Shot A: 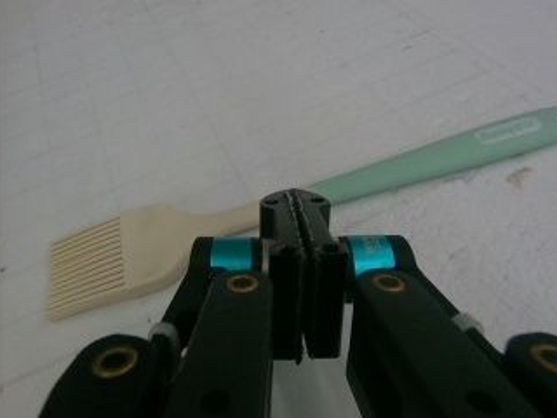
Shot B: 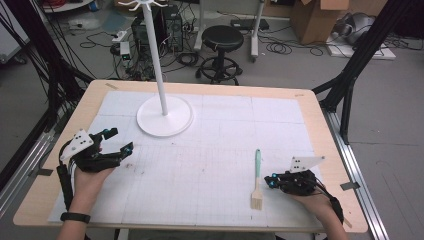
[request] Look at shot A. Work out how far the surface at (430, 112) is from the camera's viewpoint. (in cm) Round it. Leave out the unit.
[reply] 16
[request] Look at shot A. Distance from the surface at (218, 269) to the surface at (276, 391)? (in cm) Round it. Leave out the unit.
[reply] 5
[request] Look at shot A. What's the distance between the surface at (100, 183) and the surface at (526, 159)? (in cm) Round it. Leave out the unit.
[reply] 16
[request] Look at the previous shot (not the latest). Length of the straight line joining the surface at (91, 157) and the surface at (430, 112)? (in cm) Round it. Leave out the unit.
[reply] 15
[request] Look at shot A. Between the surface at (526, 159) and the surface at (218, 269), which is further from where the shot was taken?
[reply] surface at (526, 159)
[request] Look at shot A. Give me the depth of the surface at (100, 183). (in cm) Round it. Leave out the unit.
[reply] 15
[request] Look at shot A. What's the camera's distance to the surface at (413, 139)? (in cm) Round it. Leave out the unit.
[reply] 15
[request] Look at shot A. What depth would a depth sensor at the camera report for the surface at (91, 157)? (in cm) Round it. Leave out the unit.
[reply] 16
